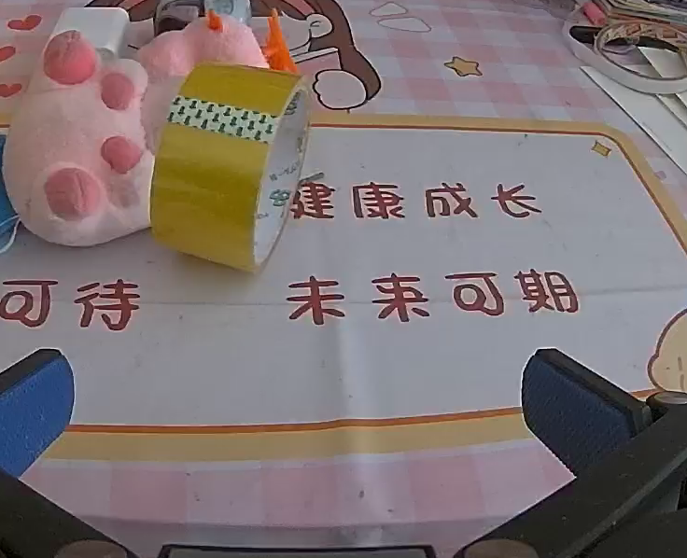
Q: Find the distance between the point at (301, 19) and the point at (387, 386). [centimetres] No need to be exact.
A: approximately 30 cm
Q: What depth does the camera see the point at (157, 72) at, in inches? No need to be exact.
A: approximately 13 in
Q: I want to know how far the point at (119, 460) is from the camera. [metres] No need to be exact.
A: approximately 0.23 m
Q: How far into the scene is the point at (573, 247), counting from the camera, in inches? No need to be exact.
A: approximately 13 in
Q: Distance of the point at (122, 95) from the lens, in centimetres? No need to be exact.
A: approximately 26 cm
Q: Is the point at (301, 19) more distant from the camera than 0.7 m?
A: no
